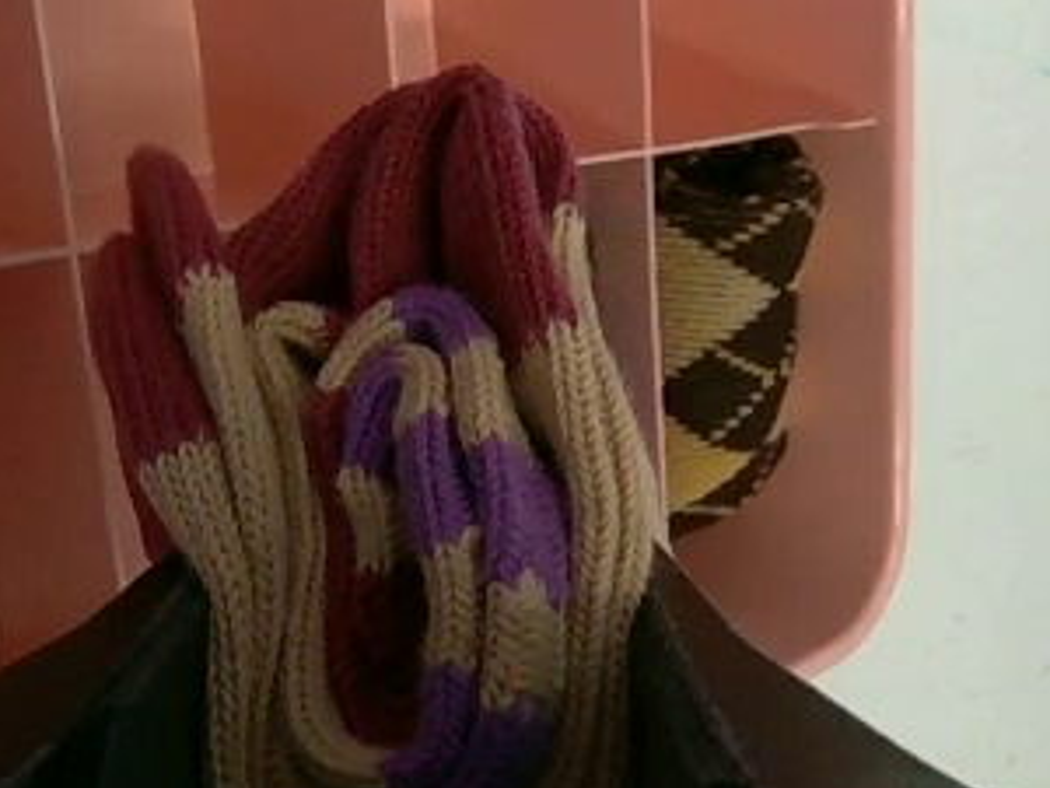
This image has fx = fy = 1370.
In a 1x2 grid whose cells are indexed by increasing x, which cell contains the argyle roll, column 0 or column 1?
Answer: column 1
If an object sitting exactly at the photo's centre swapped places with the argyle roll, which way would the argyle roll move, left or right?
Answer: left
